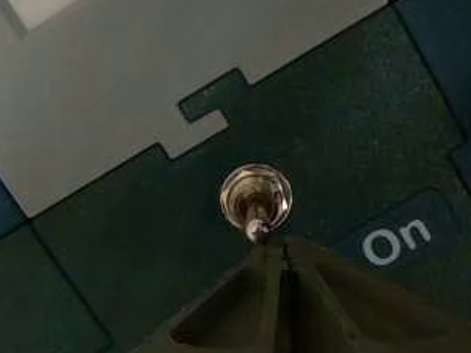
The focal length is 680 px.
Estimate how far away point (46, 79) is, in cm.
15.6
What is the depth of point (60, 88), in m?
0.156
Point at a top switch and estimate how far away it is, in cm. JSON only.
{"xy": [256, 203], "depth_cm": 16.1}
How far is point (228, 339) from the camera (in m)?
0.091
